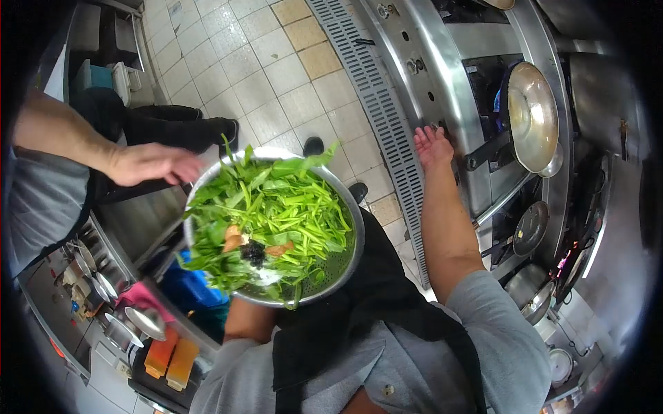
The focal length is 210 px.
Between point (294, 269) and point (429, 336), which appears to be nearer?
point (429, 336)

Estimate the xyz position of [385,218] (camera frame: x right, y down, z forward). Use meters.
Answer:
(0.353, 0.071, 1.360)

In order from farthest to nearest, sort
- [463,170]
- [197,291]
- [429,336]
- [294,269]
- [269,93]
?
[269,93] > [197,291] > [463,170] > [294,269] > [429,336]

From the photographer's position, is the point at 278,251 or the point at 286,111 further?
the point at 286,111

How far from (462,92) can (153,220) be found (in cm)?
114.6

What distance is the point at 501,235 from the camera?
0.542 meters

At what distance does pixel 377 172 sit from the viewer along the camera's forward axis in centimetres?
124.3

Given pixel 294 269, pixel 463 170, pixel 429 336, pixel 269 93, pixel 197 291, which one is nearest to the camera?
pixel 429 336

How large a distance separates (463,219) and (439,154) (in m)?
0.173

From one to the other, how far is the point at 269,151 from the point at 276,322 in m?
0.969

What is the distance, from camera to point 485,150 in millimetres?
297

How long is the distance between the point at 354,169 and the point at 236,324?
1.055 meters

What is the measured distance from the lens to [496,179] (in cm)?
46.4

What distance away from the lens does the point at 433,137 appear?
1.679ft

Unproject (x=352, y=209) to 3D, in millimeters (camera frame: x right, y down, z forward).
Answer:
(24, 2, 241)

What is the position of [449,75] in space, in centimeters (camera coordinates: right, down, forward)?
(26.3, -29.6, 35.2)

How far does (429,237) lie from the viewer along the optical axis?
353 mm

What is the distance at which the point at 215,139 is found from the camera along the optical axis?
2.828 ft

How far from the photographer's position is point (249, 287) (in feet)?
0.981

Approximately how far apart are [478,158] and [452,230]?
5.25 inches

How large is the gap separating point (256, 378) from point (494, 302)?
0.292 m

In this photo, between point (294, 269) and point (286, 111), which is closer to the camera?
point (294, 269)

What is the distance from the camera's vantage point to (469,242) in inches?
12.21
